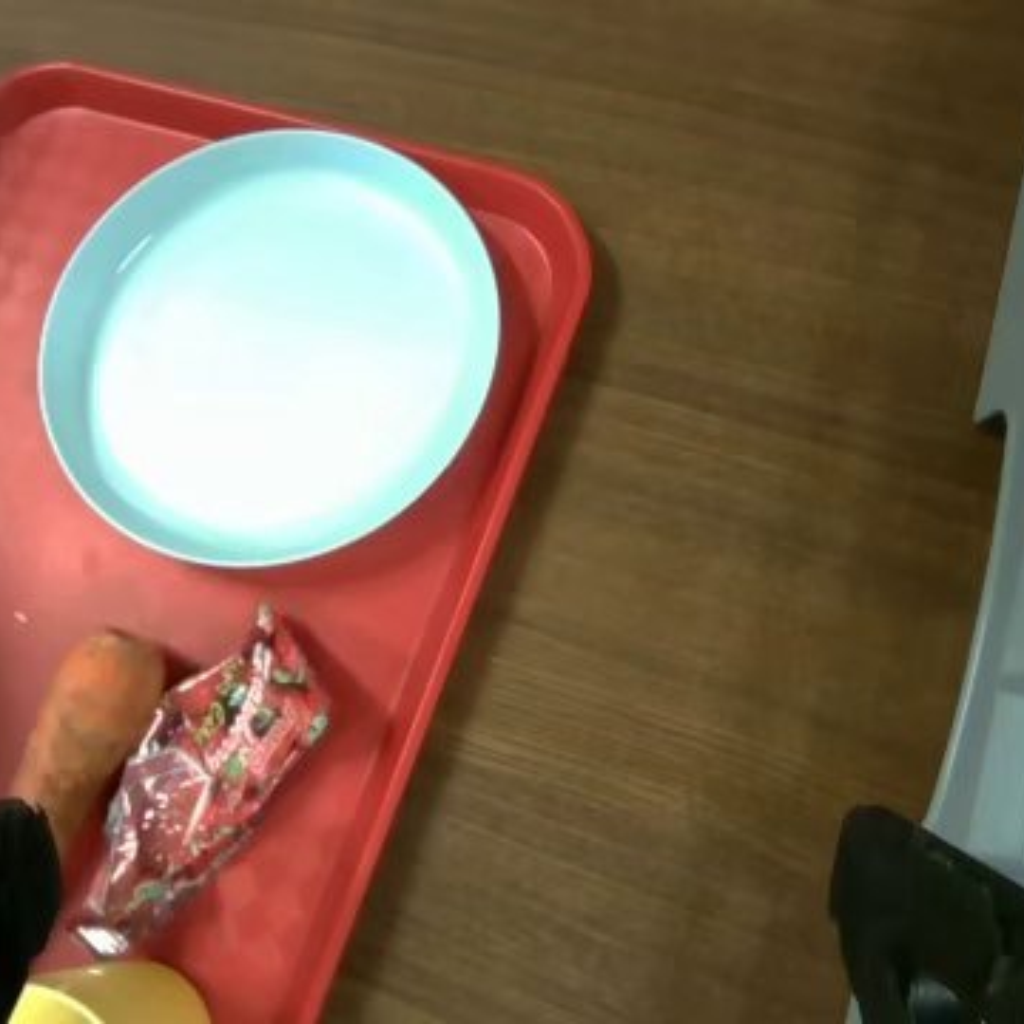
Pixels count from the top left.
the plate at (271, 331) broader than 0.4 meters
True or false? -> False
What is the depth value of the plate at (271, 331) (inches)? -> 14.9 inches
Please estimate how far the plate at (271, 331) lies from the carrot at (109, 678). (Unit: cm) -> 15.3 centimeters
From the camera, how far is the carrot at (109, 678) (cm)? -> 31.4 centimeters
